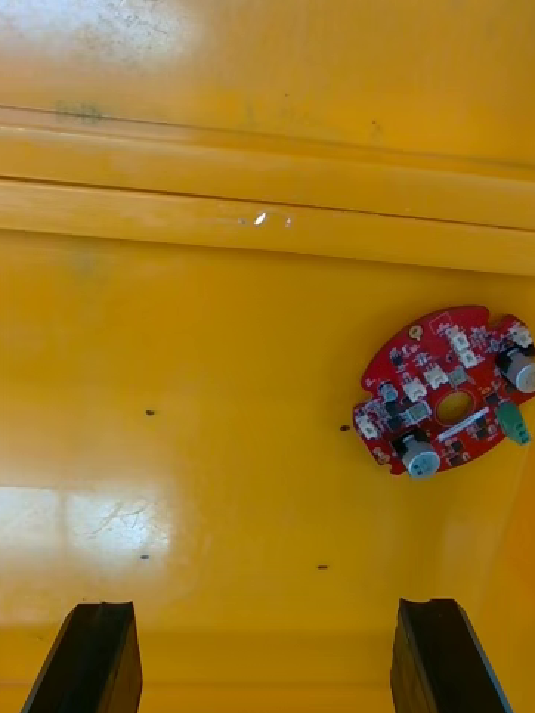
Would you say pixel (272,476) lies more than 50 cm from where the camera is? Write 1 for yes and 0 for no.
0
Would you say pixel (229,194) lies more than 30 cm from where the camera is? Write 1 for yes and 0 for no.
0
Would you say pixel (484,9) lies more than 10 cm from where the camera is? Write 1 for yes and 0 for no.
1
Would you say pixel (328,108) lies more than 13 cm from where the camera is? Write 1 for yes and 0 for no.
1
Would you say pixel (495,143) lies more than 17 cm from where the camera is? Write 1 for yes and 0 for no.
1
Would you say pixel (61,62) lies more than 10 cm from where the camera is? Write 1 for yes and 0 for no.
1
